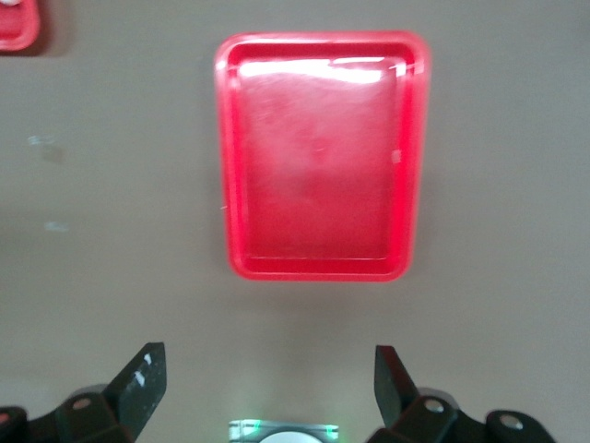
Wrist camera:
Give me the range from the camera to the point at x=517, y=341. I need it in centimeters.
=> The depth is 57.7 centimeters.
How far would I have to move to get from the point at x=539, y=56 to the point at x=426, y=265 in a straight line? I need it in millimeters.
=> That's roughly 313 millimeters.
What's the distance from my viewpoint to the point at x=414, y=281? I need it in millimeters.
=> 554 millimeters.
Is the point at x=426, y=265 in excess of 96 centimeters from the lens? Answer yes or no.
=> No
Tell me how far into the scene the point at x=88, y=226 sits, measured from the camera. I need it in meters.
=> Close to 0.549 meters.
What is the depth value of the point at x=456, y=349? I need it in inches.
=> Depth: 23.1 inches.
